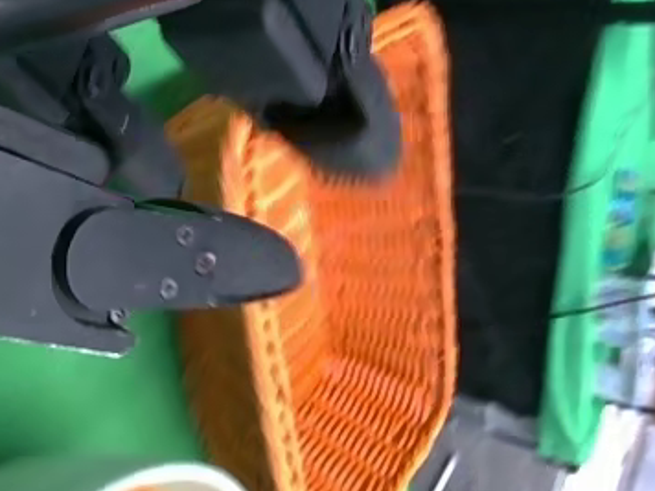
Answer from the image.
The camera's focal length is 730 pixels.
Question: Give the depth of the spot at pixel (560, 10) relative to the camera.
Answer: The distance between the lens and the spot at pixel (560, 10) is 778 millimeters.

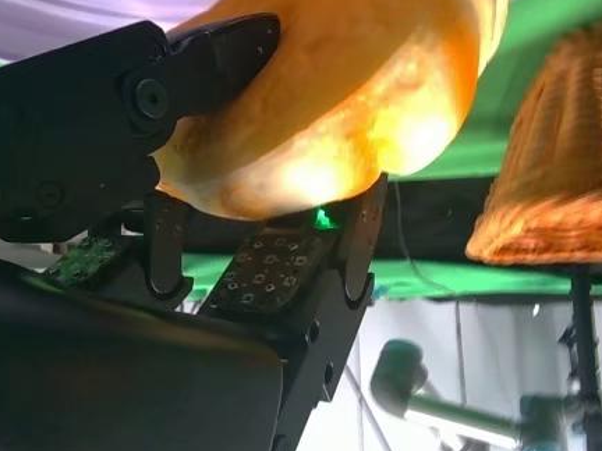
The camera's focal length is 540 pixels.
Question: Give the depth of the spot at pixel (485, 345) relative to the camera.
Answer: The distance between the lens and the spot at pixel (485, 345) is 1750 millimeters.

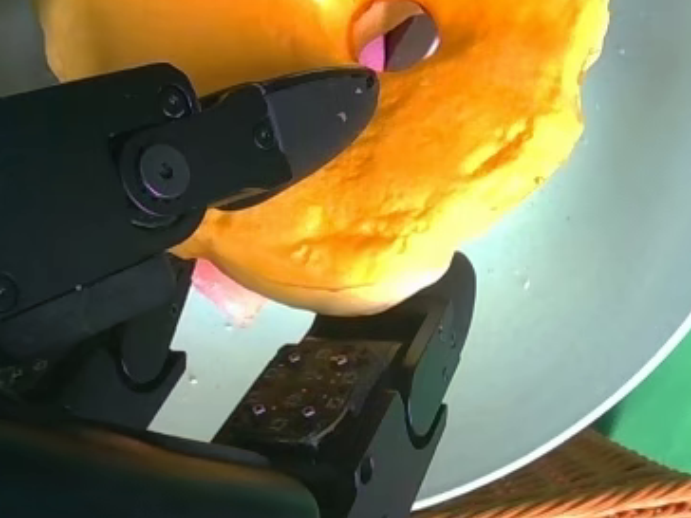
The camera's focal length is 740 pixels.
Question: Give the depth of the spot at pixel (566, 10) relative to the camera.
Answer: The distance between the lens and the spot at pixel (566, 10) is 110 millimeters.

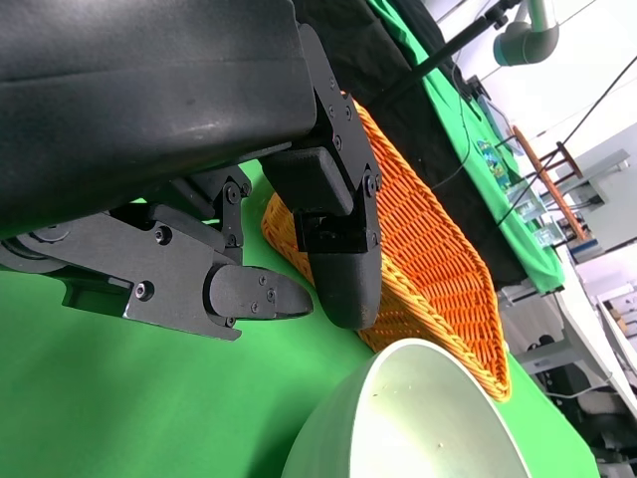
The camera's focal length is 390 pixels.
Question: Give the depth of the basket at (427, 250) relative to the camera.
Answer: The distance between the lens and the basket at (427, 250) is 463 millimeters.

